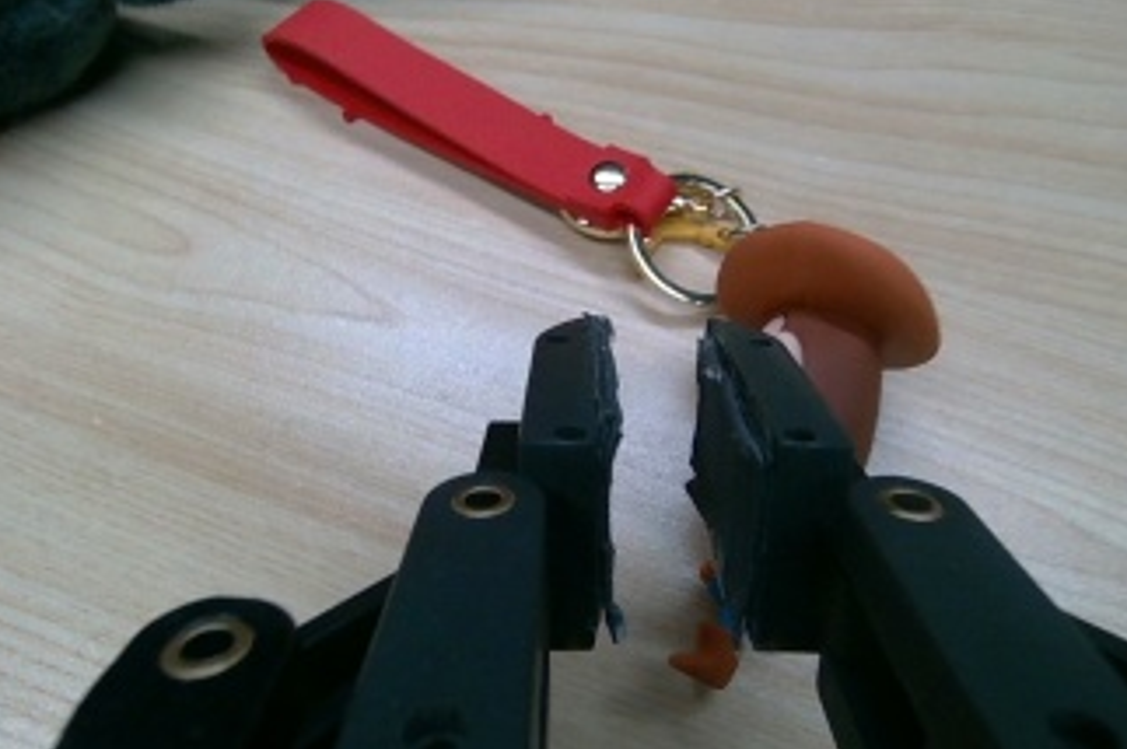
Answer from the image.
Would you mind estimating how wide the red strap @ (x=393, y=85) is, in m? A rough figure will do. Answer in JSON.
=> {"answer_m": 0.02}
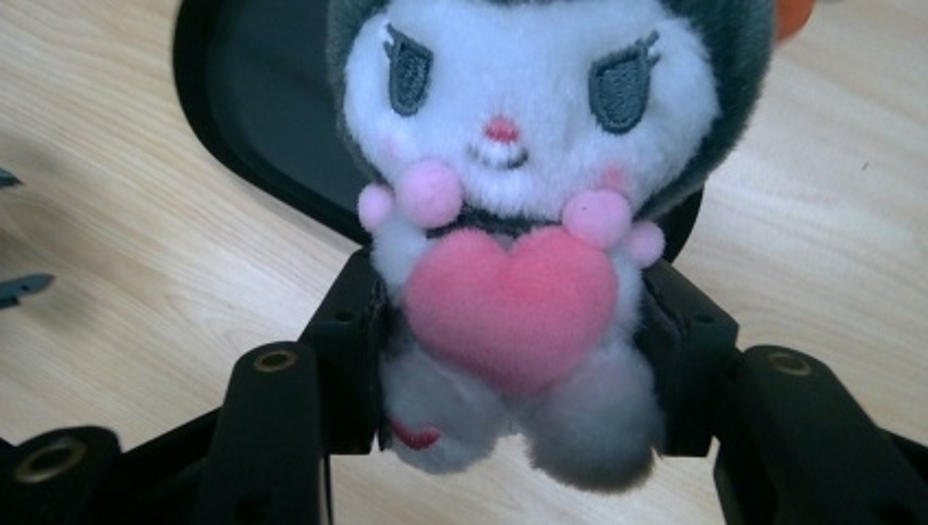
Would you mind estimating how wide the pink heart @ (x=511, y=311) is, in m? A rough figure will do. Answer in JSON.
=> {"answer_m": 0.03}
